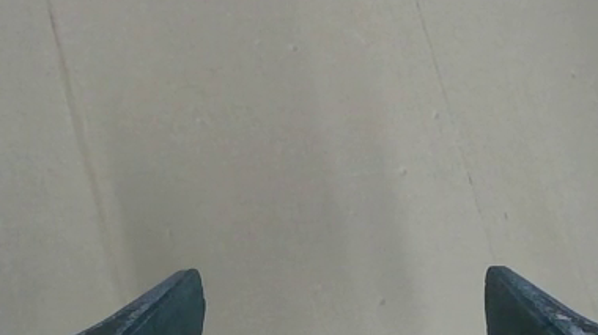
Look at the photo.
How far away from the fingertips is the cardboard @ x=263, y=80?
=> Estimated at 7.1 inches.
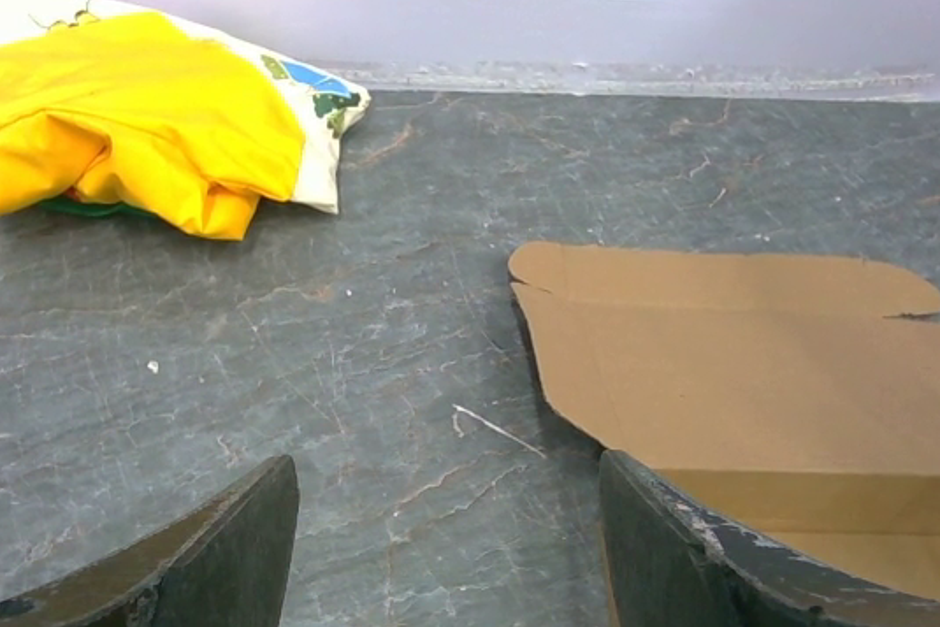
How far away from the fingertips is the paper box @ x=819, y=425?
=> Estimated at 14.0 inches.
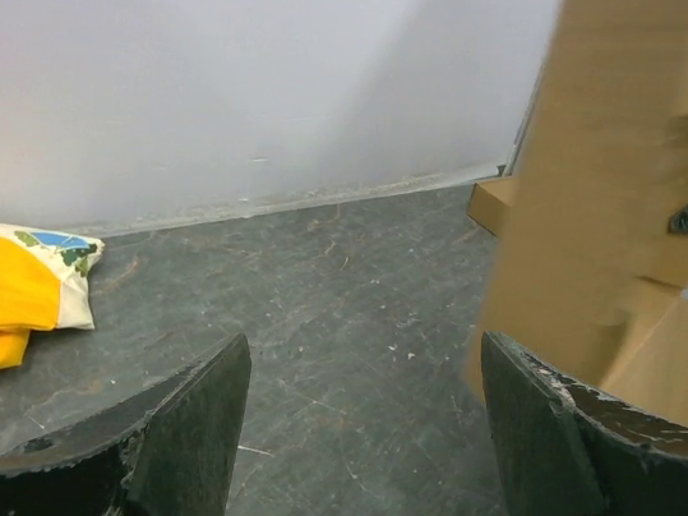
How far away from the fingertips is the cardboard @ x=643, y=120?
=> Estimated at 6.3 inches.
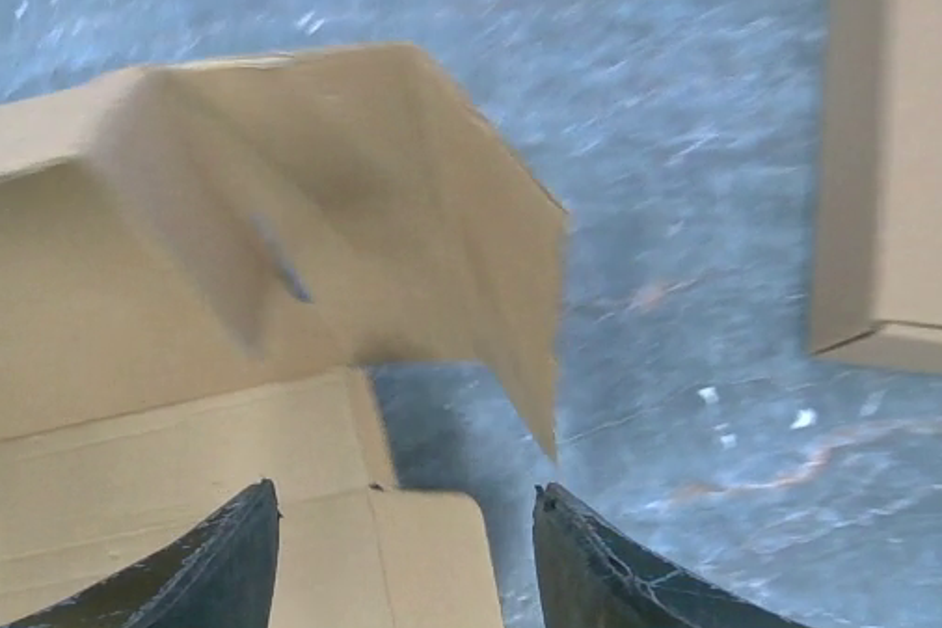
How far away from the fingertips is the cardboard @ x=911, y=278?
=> Estimated at 10.3 inches.
